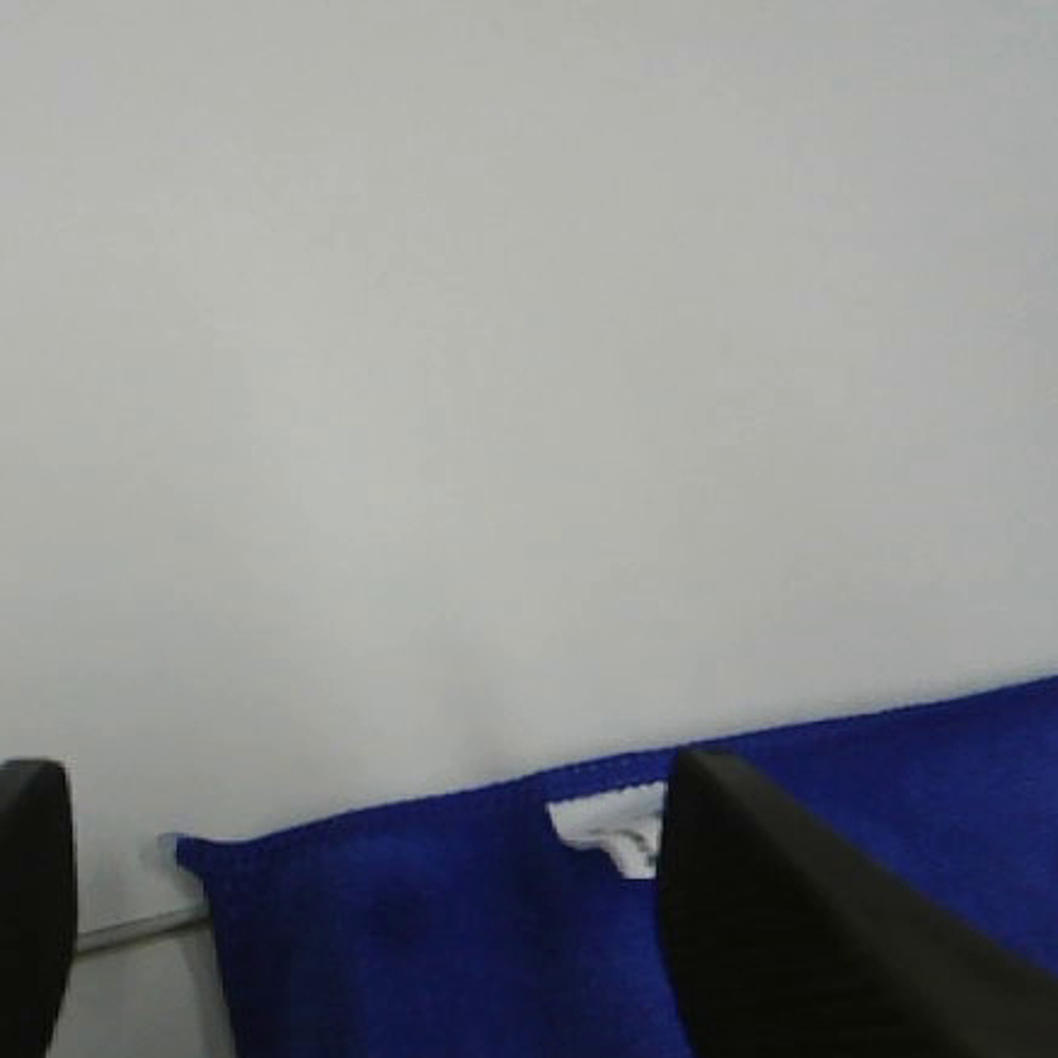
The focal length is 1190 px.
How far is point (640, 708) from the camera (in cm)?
22.6
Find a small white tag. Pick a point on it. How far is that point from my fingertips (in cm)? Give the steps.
Where the fingertips would meet: pixel (362, 842), depth ≈ 12.1 cm
Small white tag: pixel (608, 831), depth ≈ 20.6 cm
Ahead = object depth - fingertip depth = 20.6 - 12.1 = 8.5 cm
Right of the fingertips ≈ 4.2 cm
Down from the fingertips ≈ 2.0 cm
Straight-line distance = sqrt(ahead^2 + right^2 + down^2) = sqrt(8.5^2 + 4.2^2 + 2.0^2) = 9.7 cm
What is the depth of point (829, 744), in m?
0.228
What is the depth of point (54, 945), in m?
0.112
